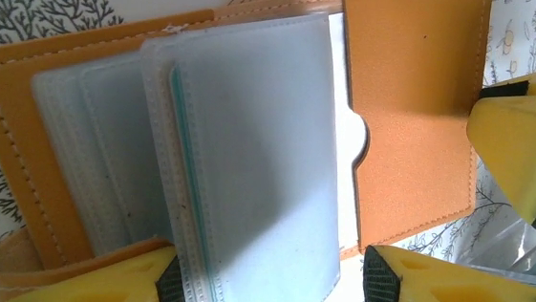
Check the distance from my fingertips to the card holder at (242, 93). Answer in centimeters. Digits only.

4.4

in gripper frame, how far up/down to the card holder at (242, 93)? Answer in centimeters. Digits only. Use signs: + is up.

4.0

